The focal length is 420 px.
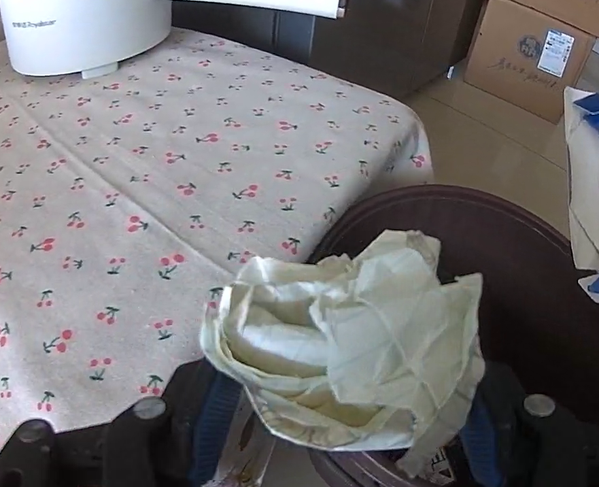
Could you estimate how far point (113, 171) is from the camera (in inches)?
11.13

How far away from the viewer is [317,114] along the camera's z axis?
0.351m

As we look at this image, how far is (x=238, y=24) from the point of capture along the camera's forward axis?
0.580 meters

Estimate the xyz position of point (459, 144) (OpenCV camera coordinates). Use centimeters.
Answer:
(36.2, -22.5, 88.6)

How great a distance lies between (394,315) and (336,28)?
0.569m

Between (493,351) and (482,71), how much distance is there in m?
0.951

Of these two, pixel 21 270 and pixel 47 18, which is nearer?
pixel 21 270

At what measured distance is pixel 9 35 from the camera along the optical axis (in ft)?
1.119

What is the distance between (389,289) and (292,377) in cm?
2.8

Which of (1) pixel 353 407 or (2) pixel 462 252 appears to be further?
(2) pixel 462 252

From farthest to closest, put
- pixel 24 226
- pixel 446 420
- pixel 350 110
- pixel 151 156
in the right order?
pixel 350 110 > pixel 151 156 > pixel 24 226 > pixel 446 420

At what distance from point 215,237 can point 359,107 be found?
0.660 ft

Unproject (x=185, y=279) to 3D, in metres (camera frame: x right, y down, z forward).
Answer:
(-0.062, 0.020, 0.222)

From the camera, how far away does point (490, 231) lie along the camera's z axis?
35.0cm

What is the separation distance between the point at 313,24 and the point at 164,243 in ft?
1.347

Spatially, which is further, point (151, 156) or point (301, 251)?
point (151, 156)

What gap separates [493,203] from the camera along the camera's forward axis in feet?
1.098

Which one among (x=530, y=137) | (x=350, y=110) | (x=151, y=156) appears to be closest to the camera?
(x=151, y=156)

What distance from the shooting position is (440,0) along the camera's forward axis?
777 millimetres

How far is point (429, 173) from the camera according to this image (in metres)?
0.393

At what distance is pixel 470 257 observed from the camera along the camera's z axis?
375 mm

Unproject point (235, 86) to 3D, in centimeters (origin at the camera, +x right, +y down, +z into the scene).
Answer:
(-6.4, -15.0, 38.1)

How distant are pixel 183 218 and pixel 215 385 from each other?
0.179 m
